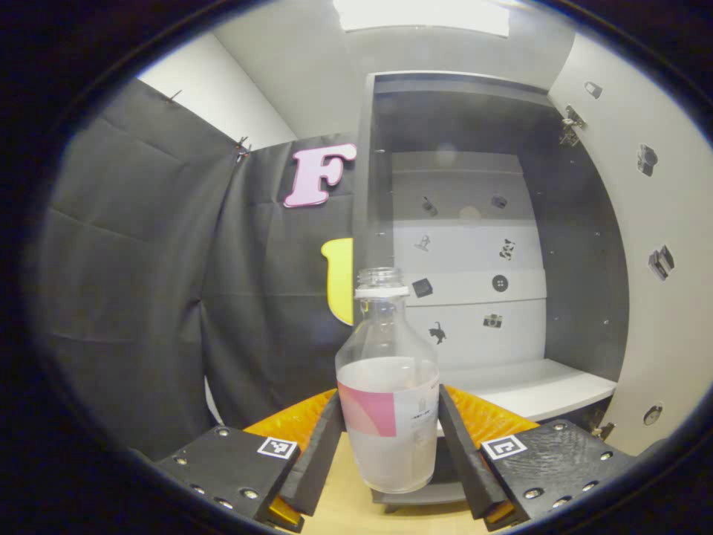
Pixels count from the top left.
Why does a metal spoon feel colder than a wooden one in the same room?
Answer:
Metal conducts heat away from your hand faster than wood does, so it feels colder even at the same temperature.
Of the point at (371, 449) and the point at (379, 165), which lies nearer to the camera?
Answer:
the point at (371, 449)
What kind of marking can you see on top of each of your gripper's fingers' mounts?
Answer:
Each one has a square black-and-white marker that looks like a fiducial tag.
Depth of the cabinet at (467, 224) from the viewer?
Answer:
53.7 cm
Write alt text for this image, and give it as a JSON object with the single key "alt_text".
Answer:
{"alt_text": "Fisheye view of a robot gripper holding a clear bottle in front of an open grey cabinet, with a dark cloth hanging to the left."}
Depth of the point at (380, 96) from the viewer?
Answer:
33.7 cm
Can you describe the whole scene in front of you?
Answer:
My gripper is holding a clear bottle with a pink and white label in front of an open grey cabinet. Small pictures are stuck on the cabinet's back panel and its open door. To the left, a dark cloth hangs with large colourful letter shapes near the cabinet's edge.
